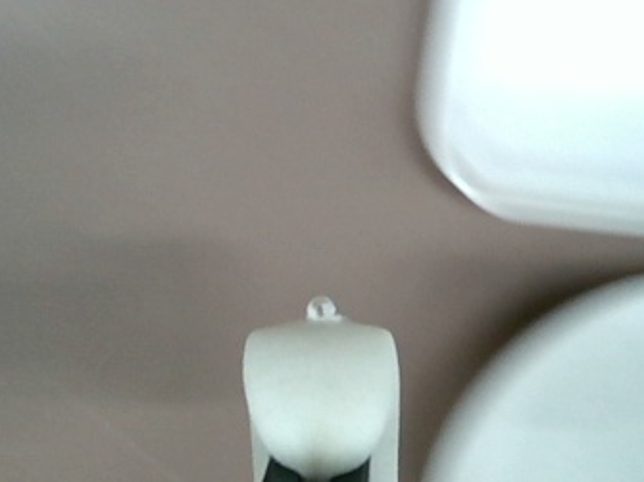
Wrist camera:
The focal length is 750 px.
The spot at x=454, y=83 appears at a camera distance of 25.2 cm.
Between the spot at x=335, y=434 and the spot at x=110, y=198, the one that lies farther from the camera is the spot at x=110, y=198.
Looking through the camera, the spot at x=429, y=214 is about 26.8 cm away.
In camera coordinates, the spot at x=45, y=248 has a depth of 27.1 cm.
